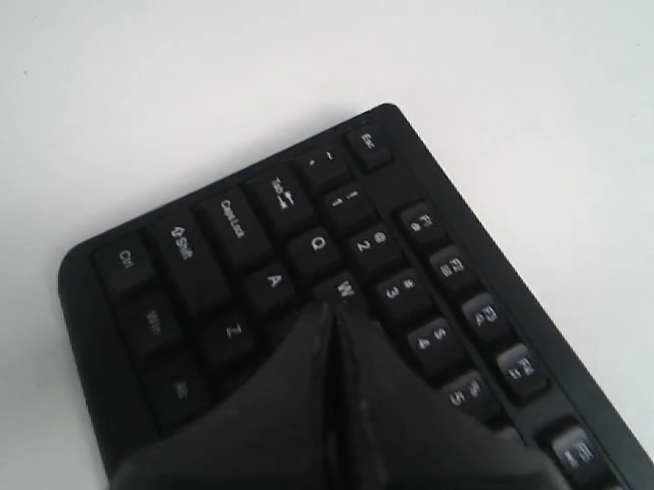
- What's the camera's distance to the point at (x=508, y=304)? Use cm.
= 16.5
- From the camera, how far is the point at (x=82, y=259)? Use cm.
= 17.4
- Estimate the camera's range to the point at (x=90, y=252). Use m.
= 0.175
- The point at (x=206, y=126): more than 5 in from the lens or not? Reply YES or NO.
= YES
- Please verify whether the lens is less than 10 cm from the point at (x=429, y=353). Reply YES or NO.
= NO
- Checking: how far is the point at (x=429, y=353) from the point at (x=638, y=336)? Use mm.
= 84
